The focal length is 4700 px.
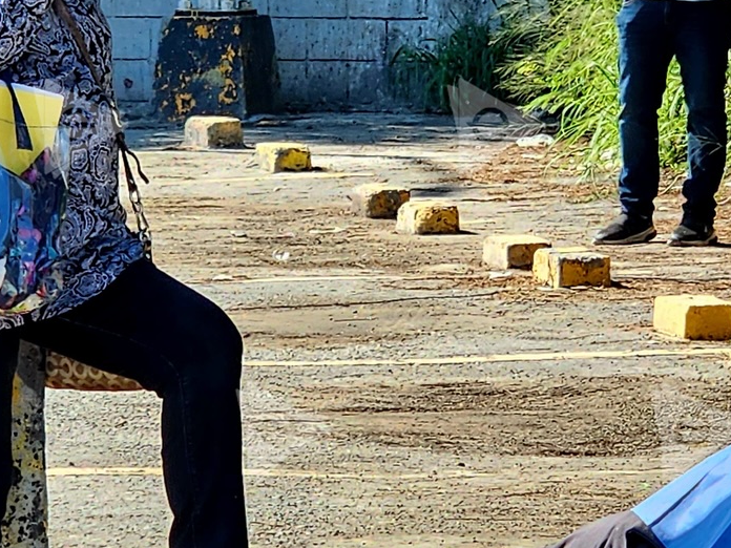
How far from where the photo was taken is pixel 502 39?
3215cm

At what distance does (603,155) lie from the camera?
25.2 meters

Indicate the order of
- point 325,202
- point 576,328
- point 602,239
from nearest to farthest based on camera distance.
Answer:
point 576,328, point 602,239, point 325,202

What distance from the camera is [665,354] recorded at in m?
15.9

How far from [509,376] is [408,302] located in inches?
116

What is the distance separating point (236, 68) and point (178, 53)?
1.47 ft

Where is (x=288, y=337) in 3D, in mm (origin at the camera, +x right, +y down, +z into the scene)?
(-274, 225, 16702)

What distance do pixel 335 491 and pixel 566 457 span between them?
95 centimetres

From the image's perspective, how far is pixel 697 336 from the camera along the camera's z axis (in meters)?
16.4

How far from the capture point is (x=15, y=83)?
322 inches

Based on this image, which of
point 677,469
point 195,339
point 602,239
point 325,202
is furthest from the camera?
point 325,202

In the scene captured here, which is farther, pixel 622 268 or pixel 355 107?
pixel 355 107

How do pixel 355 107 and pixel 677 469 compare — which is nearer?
pixel 677 469

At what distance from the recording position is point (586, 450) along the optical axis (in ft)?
43.3

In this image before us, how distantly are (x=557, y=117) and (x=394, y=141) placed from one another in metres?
1.32

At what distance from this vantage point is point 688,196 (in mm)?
20266

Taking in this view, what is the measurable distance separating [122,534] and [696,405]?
323 centimetres

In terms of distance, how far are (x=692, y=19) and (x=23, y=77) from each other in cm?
1170

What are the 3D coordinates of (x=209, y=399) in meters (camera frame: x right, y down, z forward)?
(-0.28, 0.23, 8.46)

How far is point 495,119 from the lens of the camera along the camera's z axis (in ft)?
108

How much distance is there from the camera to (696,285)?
1847 cm

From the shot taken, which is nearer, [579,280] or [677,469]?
[677,469]

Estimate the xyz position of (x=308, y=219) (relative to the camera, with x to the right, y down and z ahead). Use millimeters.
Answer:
(-280, -265, 23052)
